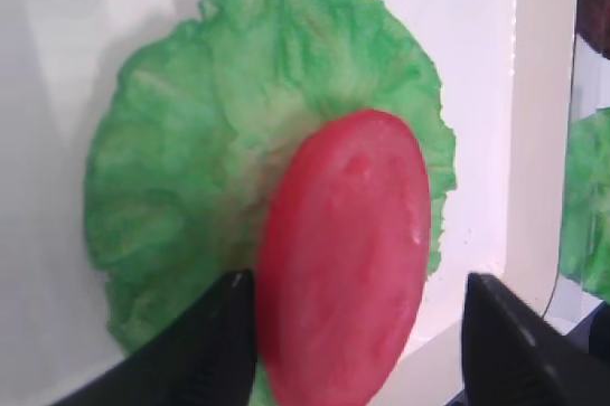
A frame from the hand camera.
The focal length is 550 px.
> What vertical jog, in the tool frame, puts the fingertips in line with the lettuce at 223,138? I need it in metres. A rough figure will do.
It's 0.03 m up in the gripper's frame.
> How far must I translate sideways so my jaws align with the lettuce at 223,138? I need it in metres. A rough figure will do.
0.03 m left, roughly.
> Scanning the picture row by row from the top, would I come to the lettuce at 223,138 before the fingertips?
Yes.
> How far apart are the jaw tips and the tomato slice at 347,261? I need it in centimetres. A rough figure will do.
Looks like 1 cm.
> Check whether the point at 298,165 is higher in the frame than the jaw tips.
Yes.
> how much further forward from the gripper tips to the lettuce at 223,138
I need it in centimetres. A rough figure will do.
2 cm ahead.
